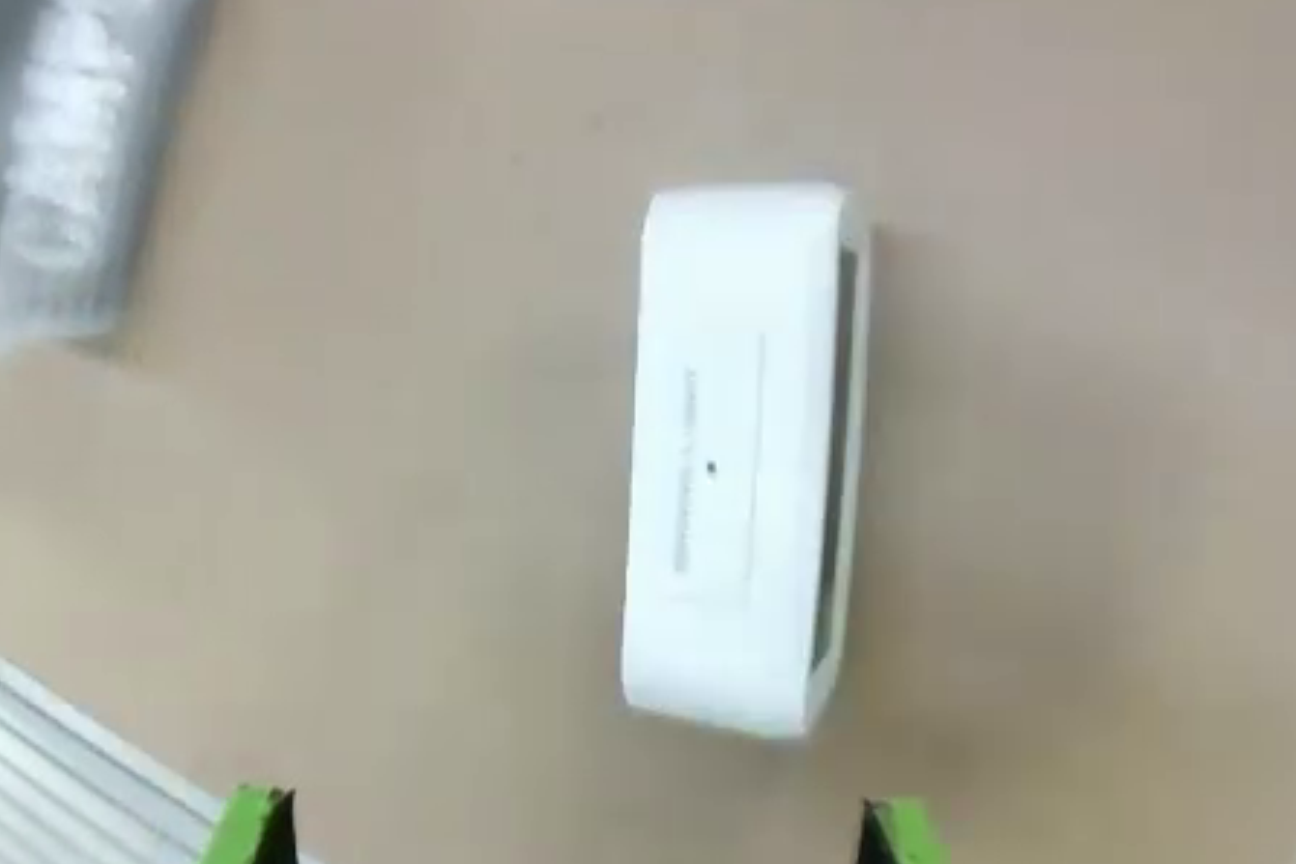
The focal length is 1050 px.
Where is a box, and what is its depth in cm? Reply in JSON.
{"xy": [743, 459], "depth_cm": 23.9}
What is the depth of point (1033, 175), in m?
0.264
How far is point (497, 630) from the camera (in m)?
0.350
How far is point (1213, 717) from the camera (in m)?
0.261
